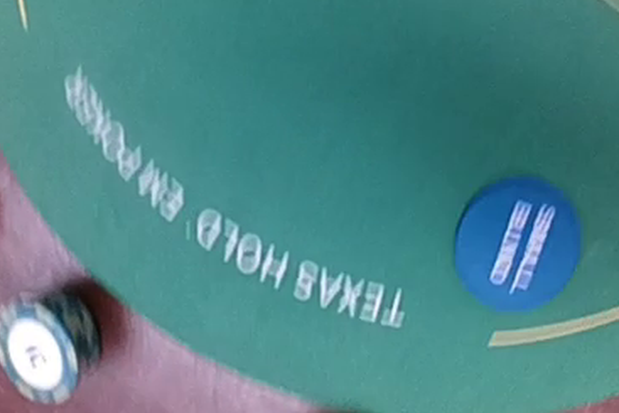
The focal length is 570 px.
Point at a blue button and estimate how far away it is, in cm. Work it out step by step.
Pixel: (520, 236)
Edge pixels: (518, 177), (518, 311)
Size in pixels = 311 - 177 = 134 px
Physical size ≈ 5.2 cm
Depth = focal length × physical size / size in pixels = 570 × 5.2 / 134 = 22.1 cm
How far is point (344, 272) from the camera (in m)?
0.21
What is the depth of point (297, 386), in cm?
21.4
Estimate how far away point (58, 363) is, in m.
0.18
